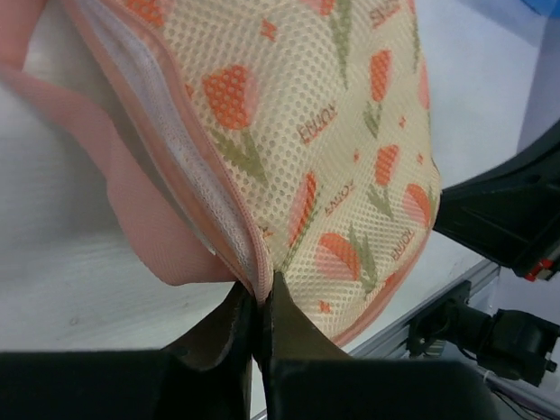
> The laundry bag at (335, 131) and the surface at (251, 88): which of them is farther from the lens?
laundry bag at (335, 131)
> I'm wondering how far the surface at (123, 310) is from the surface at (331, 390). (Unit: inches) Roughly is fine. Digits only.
8
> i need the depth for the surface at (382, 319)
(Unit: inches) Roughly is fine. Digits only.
17
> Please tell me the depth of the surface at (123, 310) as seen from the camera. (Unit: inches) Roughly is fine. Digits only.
8
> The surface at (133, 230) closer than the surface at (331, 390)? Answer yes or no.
No
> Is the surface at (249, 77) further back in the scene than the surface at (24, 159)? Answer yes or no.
No
